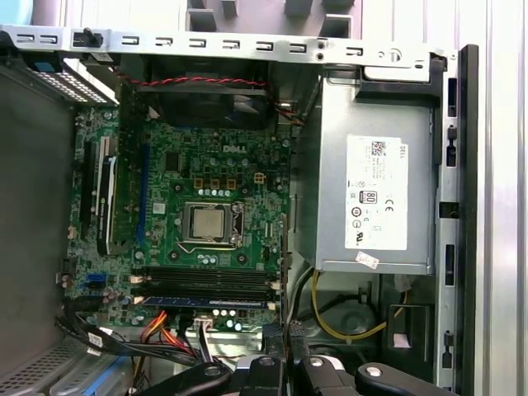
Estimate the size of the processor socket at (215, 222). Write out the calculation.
Physical span ≈ 6.5 cm
Endpoints: (183, 221), (243, 224)
Span in the image = √((243 − 183)² + (224 − 221)²) = 60 px
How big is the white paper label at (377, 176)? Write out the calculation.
Physical span ≈ 7.7 cm
Endpoints: (376, 249), (378, 137)
Span in the image = √((378 − 376)² + (249 − 137)²) = 112 px
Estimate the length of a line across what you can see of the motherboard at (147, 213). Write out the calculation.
Physical span ≈ 23.9 cm
Endpoints: (71, 208), (286, 224)
Span in the image = √((286 − 71)² + (224 − 208)²) = 216 px
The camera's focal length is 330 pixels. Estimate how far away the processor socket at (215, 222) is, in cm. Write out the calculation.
Depth = focal length × physical span ÷ span in the image = 330 × 6.5 ÷ 60 = 35.8 cm
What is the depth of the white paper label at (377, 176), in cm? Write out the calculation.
Depth = focal length × physical span ÷ span in the image = 330 × 7.7 ÷ 112 = 22.7 cm
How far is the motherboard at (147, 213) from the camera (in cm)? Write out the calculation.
Depth = focal length × physical span ÷ span in the image = 330 × 23.9 ÷ 216 = 36.5 cm
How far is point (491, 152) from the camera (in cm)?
38.6
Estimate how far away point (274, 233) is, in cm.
36.4
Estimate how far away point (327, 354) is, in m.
0.36
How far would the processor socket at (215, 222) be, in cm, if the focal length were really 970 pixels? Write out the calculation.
Depth = focal length × physical span ÷ span in the image = 970 × 6.5 ÷ 60 = 105.1 cm
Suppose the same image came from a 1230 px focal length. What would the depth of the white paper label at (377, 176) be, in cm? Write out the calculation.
Depth = focal length × physical span ÷ span in the image = 1230 × 7.7 ÷ 112 = 84.6 cm
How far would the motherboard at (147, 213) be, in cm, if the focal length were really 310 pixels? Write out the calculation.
Depth = focal length × physical span ÷ span in the image = 310 × 23.9 ÷ 216 = 34.3 cm
